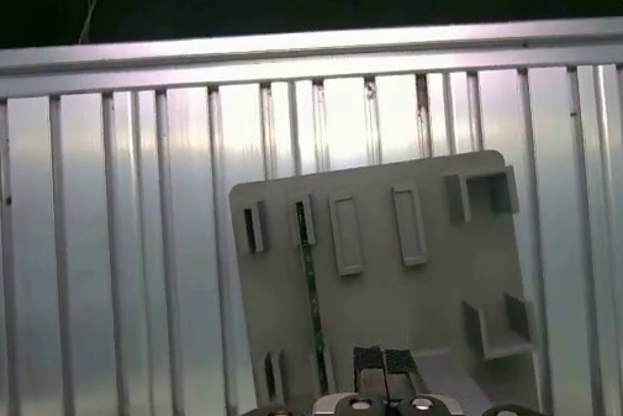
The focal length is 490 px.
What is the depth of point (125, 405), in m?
0.362
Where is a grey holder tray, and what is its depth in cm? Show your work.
Position in the image: (412, 238)
Opposite edges: (246, 313), (520, 277)
Size in the image = √((520 − 246)² + (313 − 277)²) = 276 px
True size ≈ 20.4 cm
Depth = focal length × true size ÷ size in the image = 490 × 20.4 ÷ 276 = 36.2 cm
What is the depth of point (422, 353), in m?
0.359
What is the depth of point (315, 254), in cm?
35.9
